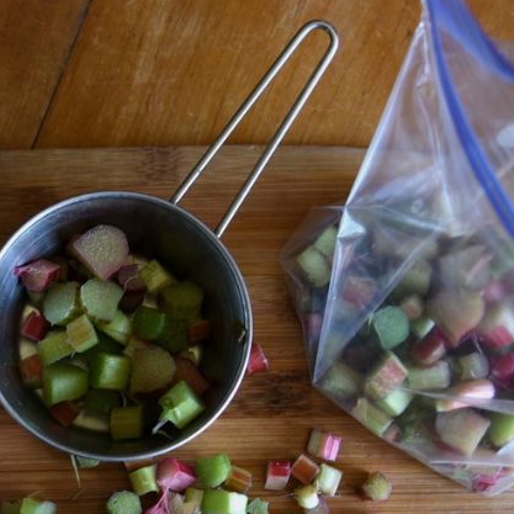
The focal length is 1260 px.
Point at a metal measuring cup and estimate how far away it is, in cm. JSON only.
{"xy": [163, 244], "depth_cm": 47.1}
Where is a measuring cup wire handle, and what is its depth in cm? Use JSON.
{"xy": [280, 127], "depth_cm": 46.2}
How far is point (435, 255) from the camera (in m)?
0.430
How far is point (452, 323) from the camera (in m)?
0.432
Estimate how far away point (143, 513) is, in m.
0.472
